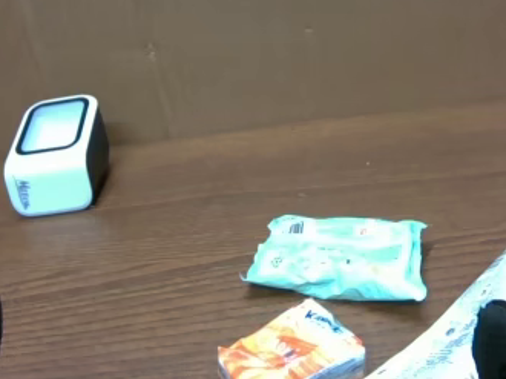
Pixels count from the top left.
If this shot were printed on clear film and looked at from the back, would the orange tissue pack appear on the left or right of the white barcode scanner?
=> left
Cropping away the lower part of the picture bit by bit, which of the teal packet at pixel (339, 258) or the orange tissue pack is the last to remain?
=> the teal packet
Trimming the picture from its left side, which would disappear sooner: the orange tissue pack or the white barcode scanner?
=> the white barcode scanner
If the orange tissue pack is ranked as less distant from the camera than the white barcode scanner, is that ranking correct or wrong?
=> correct
